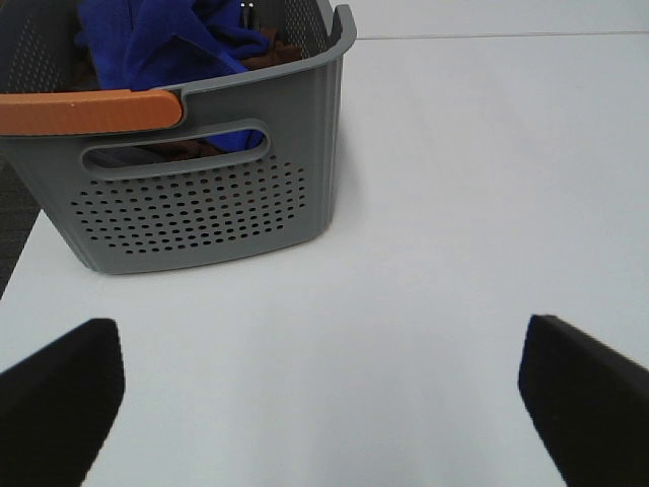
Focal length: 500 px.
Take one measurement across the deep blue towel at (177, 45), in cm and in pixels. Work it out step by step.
Real size ≈ 20.3 cm
Endpoints: (78, 45), (269, 45)
Size in pixels = 269 - 78 = 191 px
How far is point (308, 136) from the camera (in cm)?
35.6
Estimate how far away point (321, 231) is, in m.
0.464
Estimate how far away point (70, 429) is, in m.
0.097
